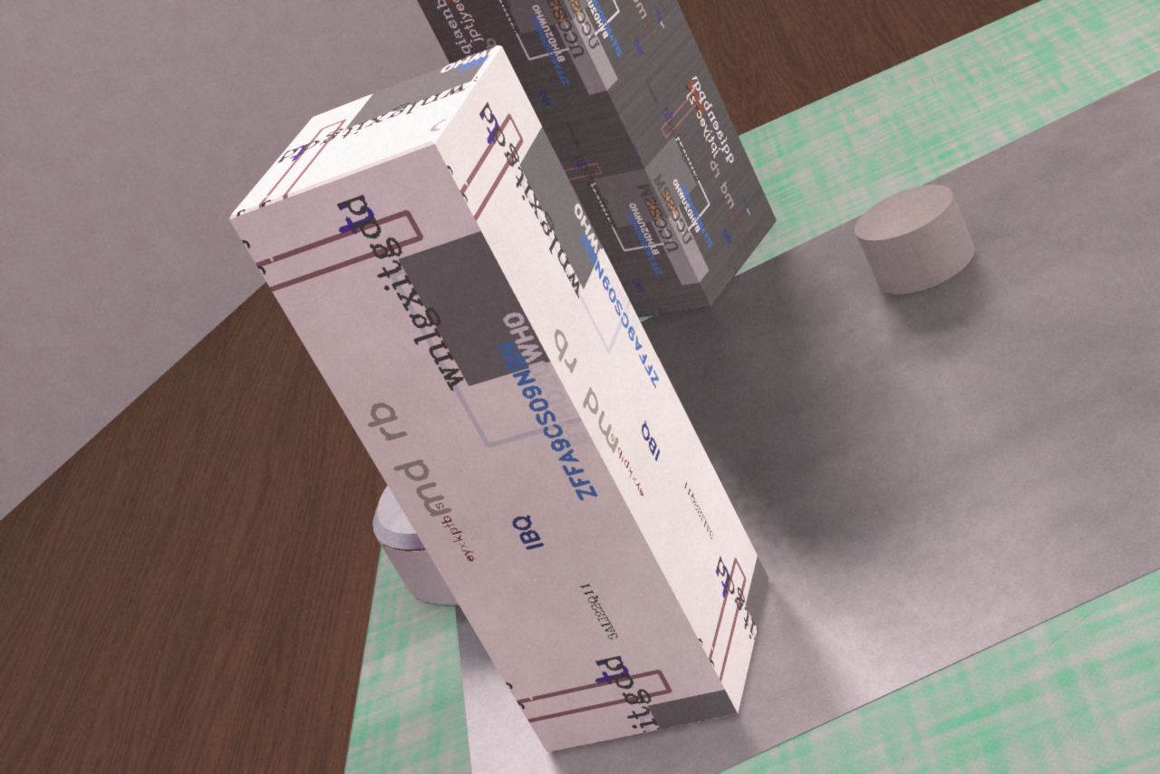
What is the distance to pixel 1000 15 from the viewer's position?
315.6 centimetres

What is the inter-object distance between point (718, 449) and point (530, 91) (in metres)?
0.187

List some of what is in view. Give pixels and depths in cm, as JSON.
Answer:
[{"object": "box", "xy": [512, 401], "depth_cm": 50.8}]

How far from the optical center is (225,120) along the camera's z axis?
12.108 feet

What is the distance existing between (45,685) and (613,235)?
2.013 m

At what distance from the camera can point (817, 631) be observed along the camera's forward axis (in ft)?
1.868

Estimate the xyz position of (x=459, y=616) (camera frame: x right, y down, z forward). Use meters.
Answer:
(-0.044, 0.084, 0.675)

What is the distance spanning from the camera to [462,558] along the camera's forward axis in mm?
543

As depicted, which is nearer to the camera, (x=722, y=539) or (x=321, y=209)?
(x=321, y=209)

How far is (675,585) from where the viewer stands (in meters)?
0.534

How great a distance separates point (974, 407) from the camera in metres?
0.639

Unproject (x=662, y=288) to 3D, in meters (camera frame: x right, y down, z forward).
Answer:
(0.036, -0.043, 0.812)

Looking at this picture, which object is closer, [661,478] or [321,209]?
[321,209]

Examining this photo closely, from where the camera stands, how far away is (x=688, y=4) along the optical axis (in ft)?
13.396

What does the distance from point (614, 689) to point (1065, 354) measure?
0.207 metres

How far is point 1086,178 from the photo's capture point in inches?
29.50

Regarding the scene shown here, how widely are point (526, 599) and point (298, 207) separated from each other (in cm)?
13.7
